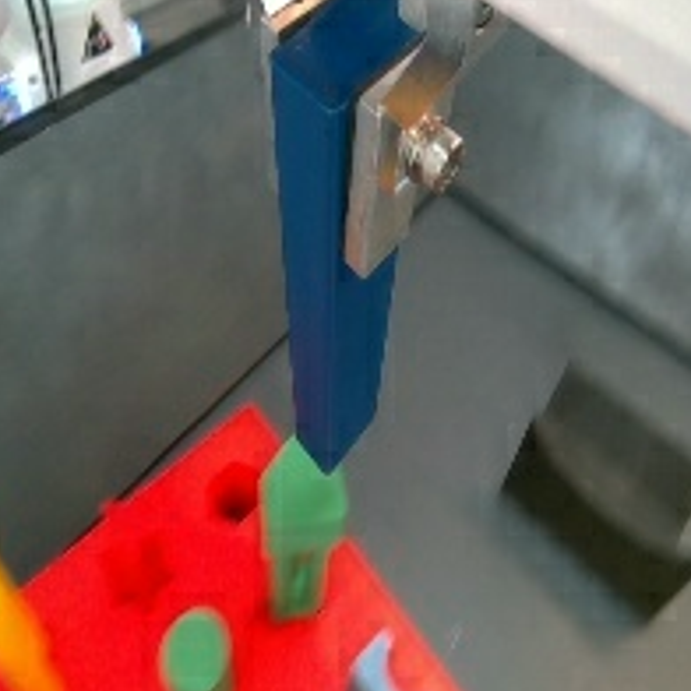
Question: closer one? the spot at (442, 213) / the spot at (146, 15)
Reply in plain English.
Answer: Checking the spot at (442, 213) against the spot at (146, 15), the one with less depth is the spot at (442, 213).

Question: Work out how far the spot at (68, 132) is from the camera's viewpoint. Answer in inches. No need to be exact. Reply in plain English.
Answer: The spot at (68, 132) is at a depth of 15 in.

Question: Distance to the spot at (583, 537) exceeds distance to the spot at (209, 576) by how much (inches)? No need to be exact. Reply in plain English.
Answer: How much farther the spot at (583, 537) is than the spot at (209, 576) from the camera: 3 in.

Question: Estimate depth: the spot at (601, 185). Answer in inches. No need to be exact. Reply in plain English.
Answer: The depth at the spot at (601, 185) is 23 in.

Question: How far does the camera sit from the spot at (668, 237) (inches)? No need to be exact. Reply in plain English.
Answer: From the viewpoint of this photo, the spot at (668, 237) is 22 in away.

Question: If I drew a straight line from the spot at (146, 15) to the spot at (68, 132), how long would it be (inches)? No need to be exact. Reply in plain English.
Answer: In the real scene, the spot at (146, 15) and the spot at (68, 132) are separated by 22 in, point to point.

